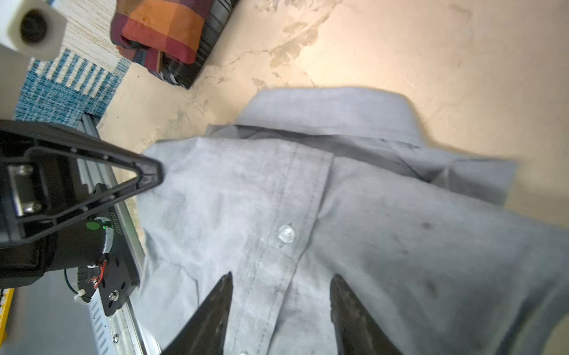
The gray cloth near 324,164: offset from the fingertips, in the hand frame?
right 0.030 m / up 0.034 m / forward 0.059 m
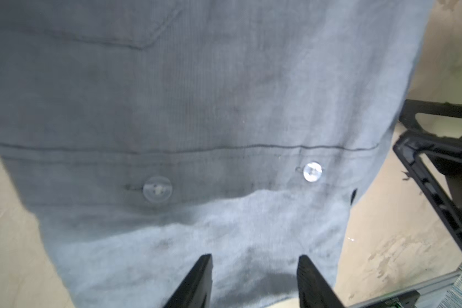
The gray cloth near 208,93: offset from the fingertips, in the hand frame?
left 0.023 m / up 0.073 m / forward 0.043 m
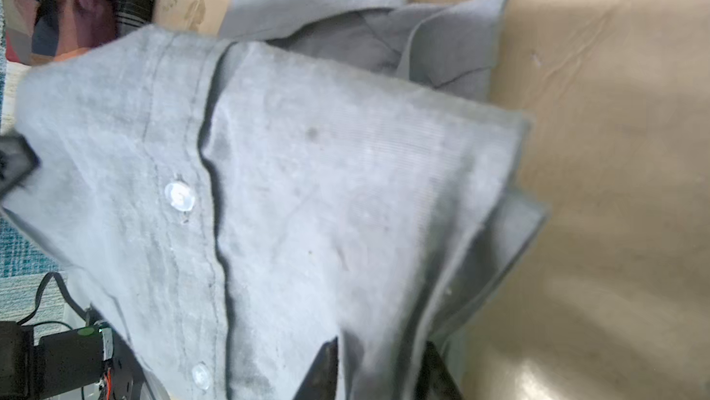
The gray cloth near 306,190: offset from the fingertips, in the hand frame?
left 0.020 m / up 0.040 m / forward 0.024 m
